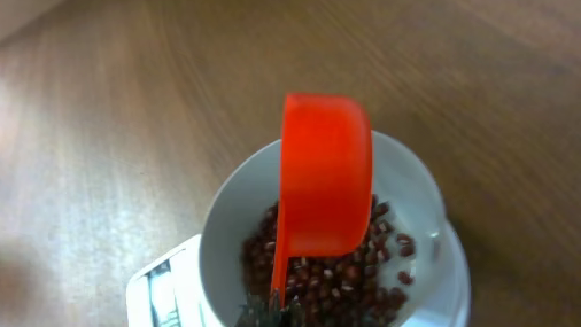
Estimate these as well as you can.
[request] Pixel <118, 187> and pixel <224, 295>: distance?
(A) 4.7 inches
(B) 9.7 inches
[reply] B
[request] Pixel <61, 5> and pixel <76, 296>: distance?
(A) 43.0 inches
(B) 27.8 inches
(C) 17.9 inches
[reply] B
[request] Pixel <117, 1> and pixel <485, 98>: distance?
(A) 51.0 inches
(B) 72.4 inches
(C) 36.0 inches
(D) 25.4 inches
[reply] D
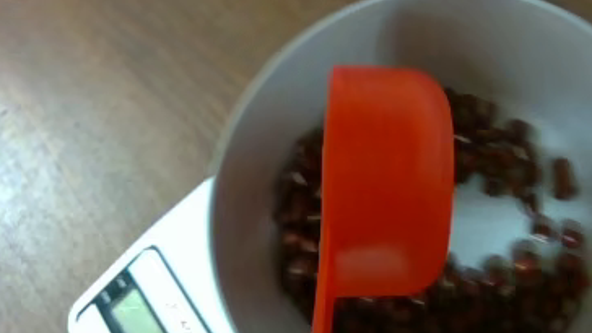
[request] Pixel <262, 273> and pixel <532, 215>: distance?
(A) 3.3 inches
(B) 2.1 inches
[reply] A
[request] Pixel <210, 33> and pixel <397, 90>: distance?
(A) 3.5 inches
(B) 6.4 inches
[reply] B
[request] Pixel <500, 103> and pixel <446, 83>: distance (inches)?
[reply] 0.7 inches
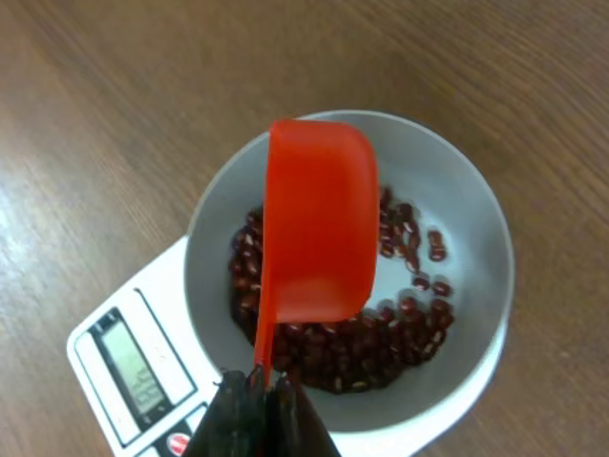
[request] Pixel <278, 98> and pixel <507, 405>: distance?
(A) 3.3 inches
(B) 5.2 inches
(C) 8.3 inches
[reply] C
[request] Pixel <178, 54> and pixel <359, 117>: distance?
(A) 7.5 inches
(B) 16.0 inches
[reply] A
[request] Pixel <285, 163> and pixel <106, 426>: distance?
(A) 1.8 inches
(B) 3.8 inches
(C) 7.9 inches
[reply] C
